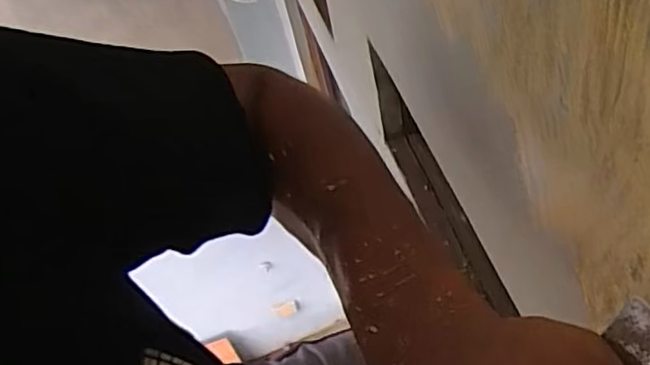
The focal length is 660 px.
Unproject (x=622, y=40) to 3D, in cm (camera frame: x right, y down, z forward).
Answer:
(7.9, -3.8, 16.4)

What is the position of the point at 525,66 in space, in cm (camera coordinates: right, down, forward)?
(7.5, -4.4, 23.6)

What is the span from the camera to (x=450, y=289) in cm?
25.1

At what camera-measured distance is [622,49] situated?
0.166 metres

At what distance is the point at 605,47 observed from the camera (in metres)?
0.175

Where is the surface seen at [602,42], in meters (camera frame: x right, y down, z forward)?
(0.078, -0.040, 0.176)

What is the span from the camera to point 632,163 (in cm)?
18.3

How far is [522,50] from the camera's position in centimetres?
23.2

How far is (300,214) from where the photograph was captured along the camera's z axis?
355 millimetres

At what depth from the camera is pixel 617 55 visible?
0.169m

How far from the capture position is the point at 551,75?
21.8cm

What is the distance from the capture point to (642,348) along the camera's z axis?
0.614 ft
